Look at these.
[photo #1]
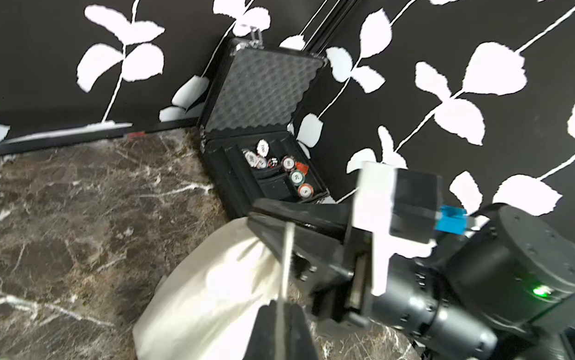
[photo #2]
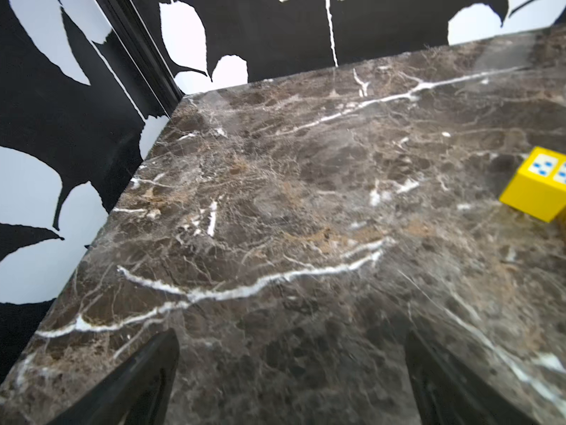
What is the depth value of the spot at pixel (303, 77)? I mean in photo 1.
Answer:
75.7 cm
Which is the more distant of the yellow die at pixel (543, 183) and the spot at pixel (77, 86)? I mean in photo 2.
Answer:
The spot at pixel (77, 86)
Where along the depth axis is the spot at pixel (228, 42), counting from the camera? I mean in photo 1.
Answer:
54.5 cm
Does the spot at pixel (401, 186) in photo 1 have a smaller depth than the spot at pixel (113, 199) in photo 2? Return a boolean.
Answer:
True
